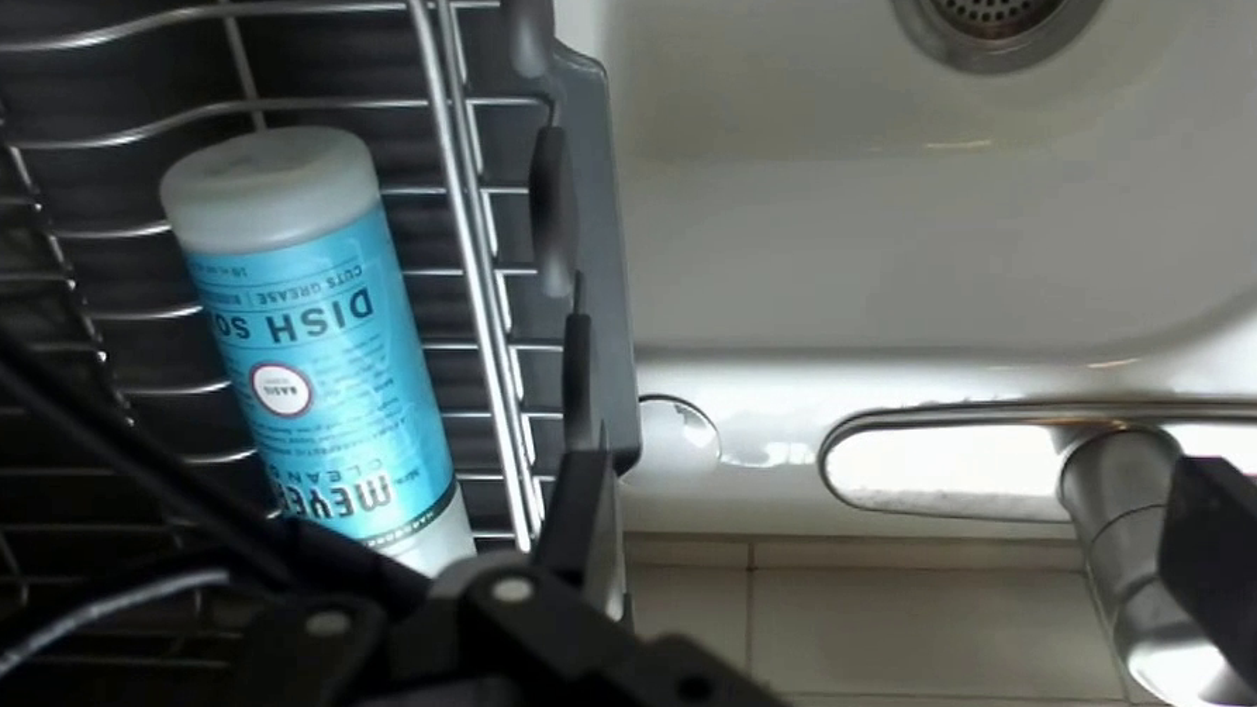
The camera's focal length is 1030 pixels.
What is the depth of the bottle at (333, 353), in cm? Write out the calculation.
Real size ≈ 5.9 cm
Opposite edges: (232, 381), (417, 331)
Apparent size = √((417 − 232)² + (381 − 331)²) = 192 px
Distance = focal length × real size / apparent size = 1030 × 5.9 / 192 = 31.7 cm
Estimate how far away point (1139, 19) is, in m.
0.54
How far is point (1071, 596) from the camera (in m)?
0.46
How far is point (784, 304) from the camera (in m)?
0.46
